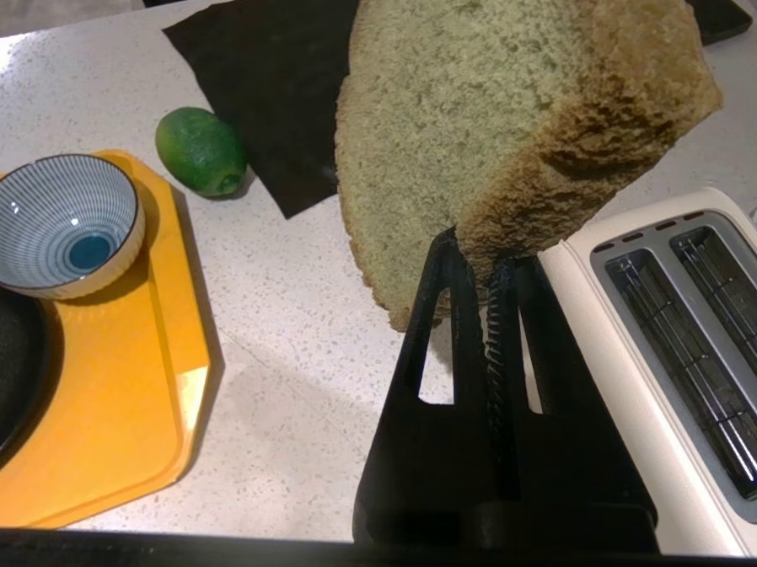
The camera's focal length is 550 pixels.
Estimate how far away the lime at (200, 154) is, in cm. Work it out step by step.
Real size ≈ 6.0 cm
Edge pixels: (180, 182), (225, 123)
Apparent size = √((225 - 180)² + (182 - 123)²) = 74 px
Depth = focal length × real size / apparent size = 550 × 6.0 / 74 = 44.6 cm
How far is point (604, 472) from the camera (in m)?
0.075
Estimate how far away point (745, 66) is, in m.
0.610
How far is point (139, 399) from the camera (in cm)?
38.7
